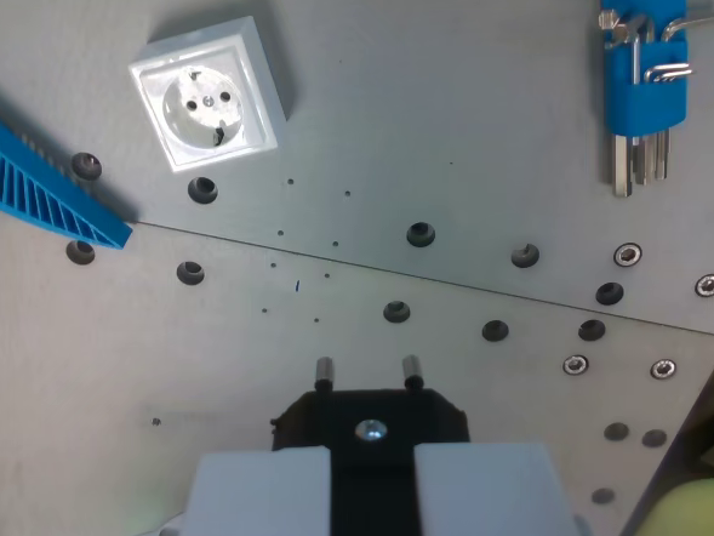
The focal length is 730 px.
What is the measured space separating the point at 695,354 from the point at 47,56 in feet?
1.511

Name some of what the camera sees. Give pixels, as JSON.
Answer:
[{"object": "black plug", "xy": [371, 415]}]

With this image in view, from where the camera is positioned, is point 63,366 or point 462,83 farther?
point 63,366

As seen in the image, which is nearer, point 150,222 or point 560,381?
point 150,222

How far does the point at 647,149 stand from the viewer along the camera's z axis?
0.423 m

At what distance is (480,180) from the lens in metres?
0.454

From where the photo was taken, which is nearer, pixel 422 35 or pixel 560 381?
pixel 422 35

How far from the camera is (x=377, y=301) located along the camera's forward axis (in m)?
0.494

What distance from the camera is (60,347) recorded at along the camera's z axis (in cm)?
51.2

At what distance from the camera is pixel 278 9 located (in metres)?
0.408

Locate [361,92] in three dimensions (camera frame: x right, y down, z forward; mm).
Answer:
(3, -103, 429)

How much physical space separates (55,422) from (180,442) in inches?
3.59

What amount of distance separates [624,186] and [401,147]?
0.134m

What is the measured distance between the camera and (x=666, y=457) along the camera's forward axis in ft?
1.865

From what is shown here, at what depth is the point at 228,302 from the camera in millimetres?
495

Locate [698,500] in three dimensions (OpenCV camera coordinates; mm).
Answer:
(597, 406, 1292)

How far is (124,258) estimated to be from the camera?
0.481 meters

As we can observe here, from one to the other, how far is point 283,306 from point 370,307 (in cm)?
5.9
